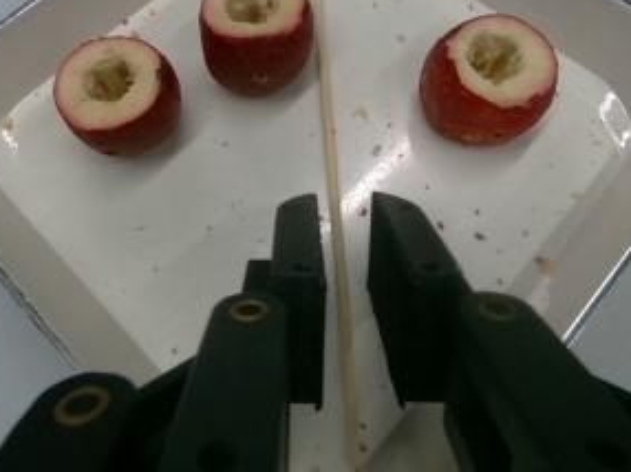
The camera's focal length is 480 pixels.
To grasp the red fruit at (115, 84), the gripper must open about 29 millimetres.
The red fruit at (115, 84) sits 123 millimetres from the camera.
